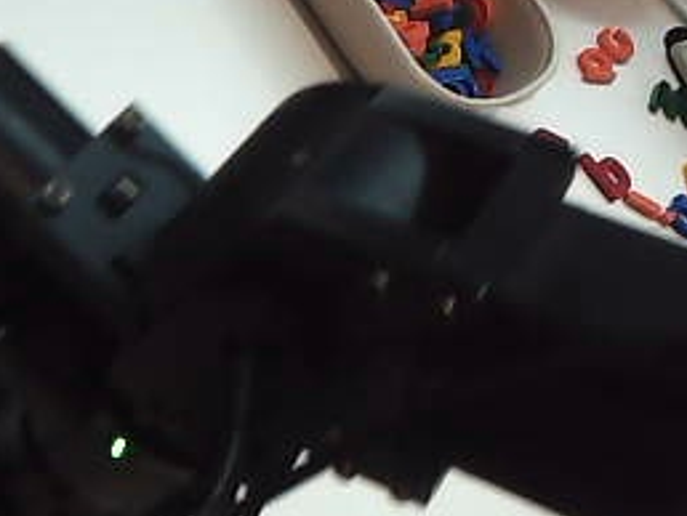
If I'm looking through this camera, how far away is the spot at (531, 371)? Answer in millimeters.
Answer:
Approximately 224mm
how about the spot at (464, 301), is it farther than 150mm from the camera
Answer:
Yes
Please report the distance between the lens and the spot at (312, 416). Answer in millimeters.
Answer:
Approximately 235mm
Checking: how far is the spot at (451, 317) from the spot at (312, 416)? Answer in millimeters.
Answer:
Approximately 34mm
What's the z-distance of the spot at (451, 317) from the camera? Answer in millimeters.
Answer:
Approximately 224mm
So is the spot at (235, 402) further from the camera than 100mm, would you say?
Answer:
Yes
